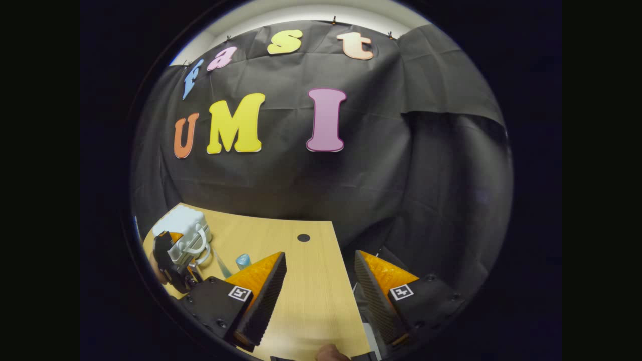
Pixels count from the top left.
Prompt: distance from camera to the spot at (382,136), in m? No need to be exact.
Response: around 0.73 m

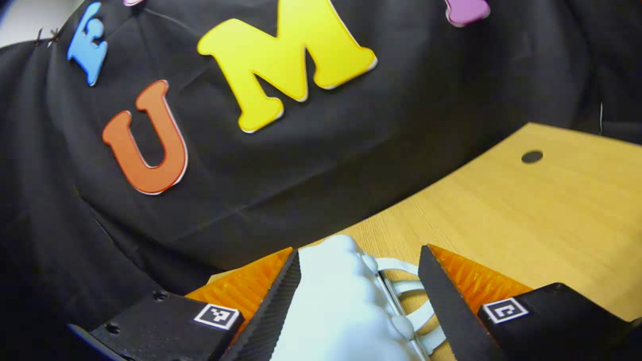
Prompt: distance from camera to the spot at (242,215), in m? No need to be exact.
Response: around 0.60 m

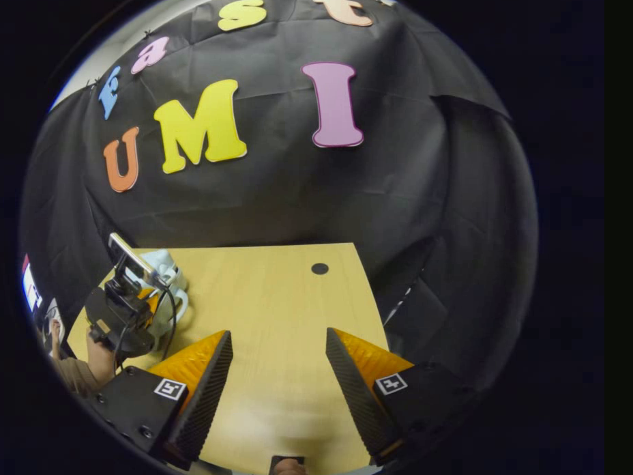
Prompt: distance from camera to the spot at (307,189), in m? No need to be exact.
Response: around 0.72 m

